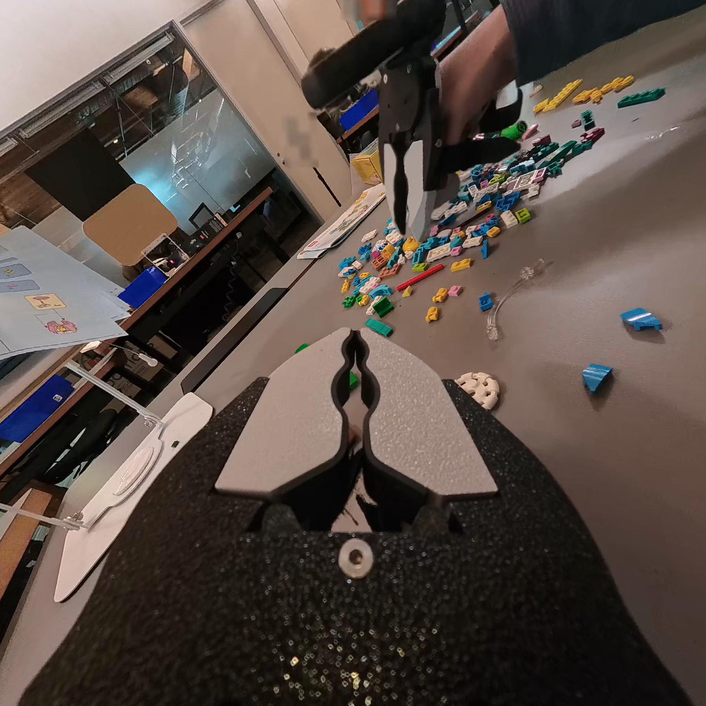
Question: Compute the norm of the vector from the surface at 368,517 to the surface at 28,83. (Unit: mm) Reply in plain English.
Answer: The 3D distance between the surface at 368,517 and the surface at 28,83 comes to 4341 millimetres.

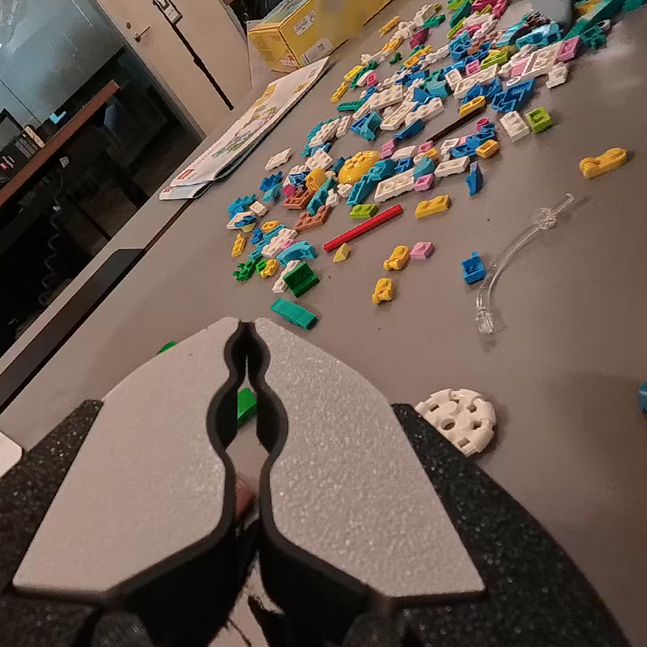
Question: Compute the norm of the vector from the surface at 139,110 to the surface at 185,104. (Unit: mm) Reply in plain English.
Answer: The 3D distance between the surface at 139,110 and the surface at 185,104 comes to 382 millimetres.

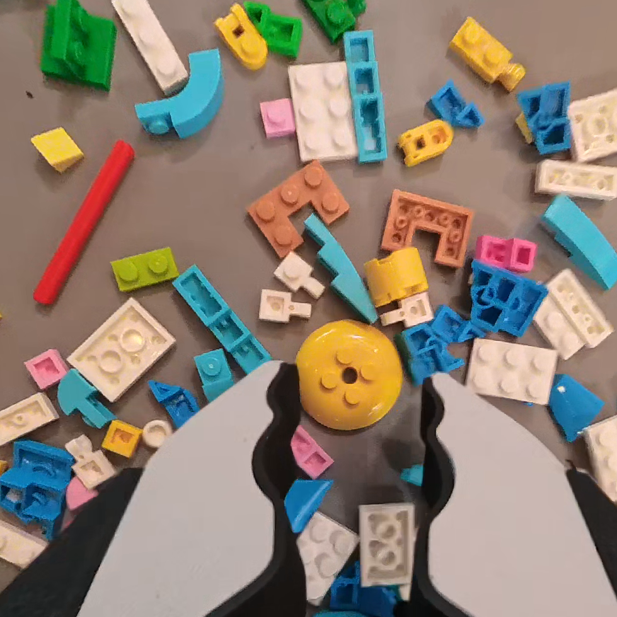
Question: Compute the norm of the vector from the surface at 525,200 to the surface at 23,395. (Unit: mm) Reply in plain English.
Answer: The 3D distance between the surface at 525,200 and the surface at 23,395 comes to 154 millimetres.

